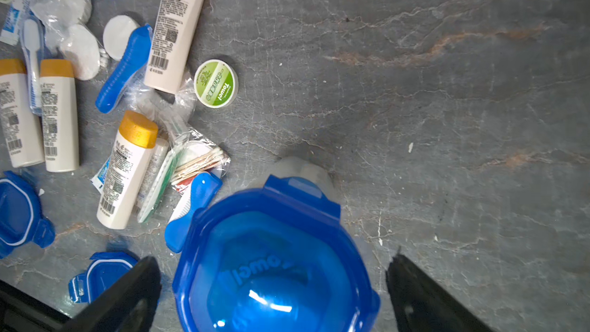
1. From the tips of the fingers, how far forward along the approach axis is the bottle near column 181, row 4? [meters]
0.193 m.
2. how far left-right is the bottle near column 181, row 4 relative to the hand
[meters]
0.092 m to the left.
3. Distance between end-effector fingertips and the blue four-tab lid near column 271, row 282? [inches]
0.3 in.
